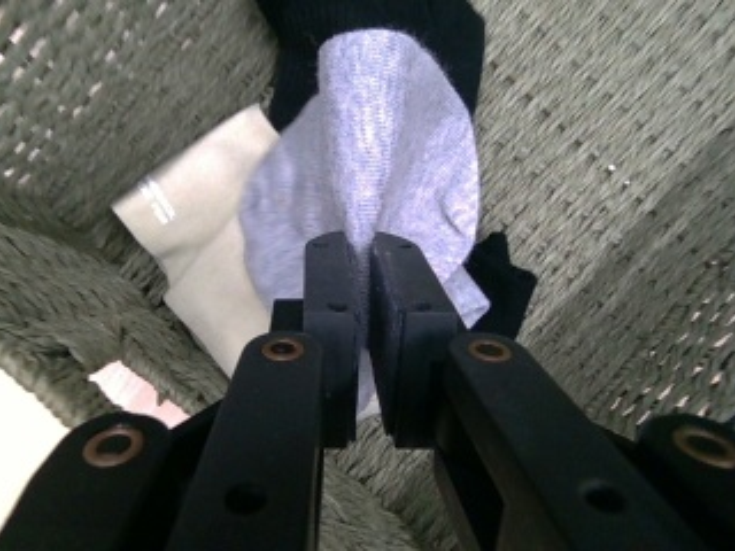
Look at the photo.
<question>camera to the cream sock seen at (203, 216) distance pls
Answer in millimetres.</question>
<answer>206 millimetres</answer>
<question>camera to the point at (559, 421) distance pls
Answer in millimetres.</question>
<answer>65 millimetres</answer>
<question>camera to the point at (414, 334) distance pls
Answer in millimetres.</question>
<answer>86 millimetres</answer>
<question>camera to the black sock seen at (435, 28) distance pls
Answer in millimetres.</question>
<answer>206 millimetres</answer>
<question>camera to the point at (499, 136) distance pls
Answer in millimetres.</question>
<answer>231 millimetres</answer>
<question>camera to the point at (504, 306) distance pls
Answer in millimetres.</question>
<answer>201 millimetres</answer>
